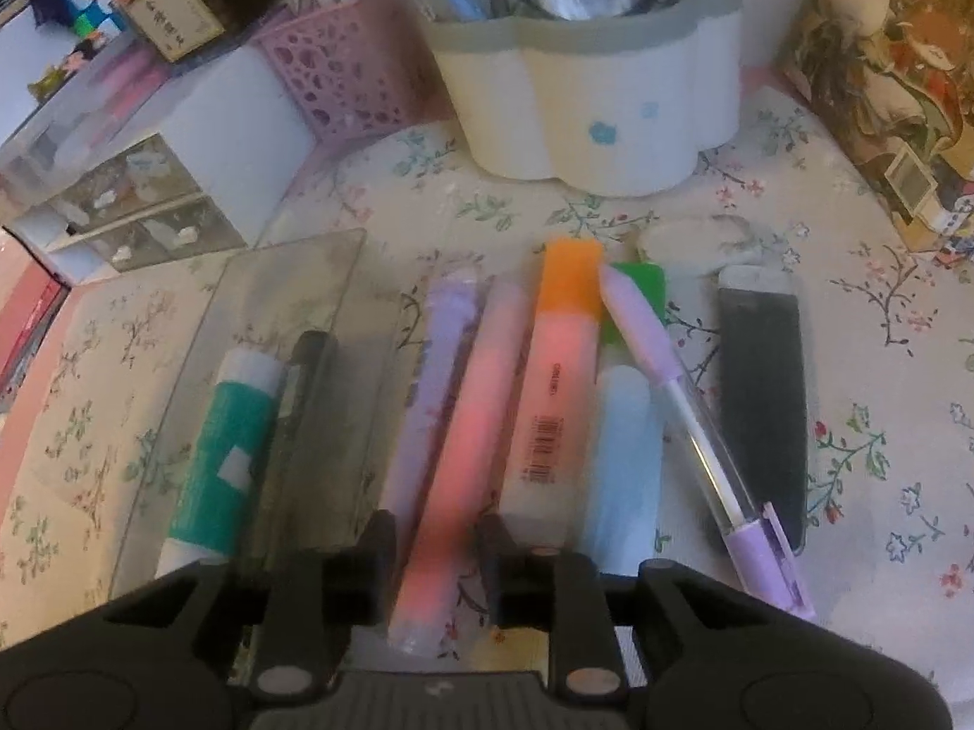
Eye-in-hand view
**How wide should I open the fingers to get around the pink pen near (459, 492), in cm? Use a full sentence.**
The true width of the pink pen near (459, 492) is 1.7 cm.

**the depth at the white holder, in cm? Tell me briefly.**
The camera depth at the white holder is 17.1 cm.

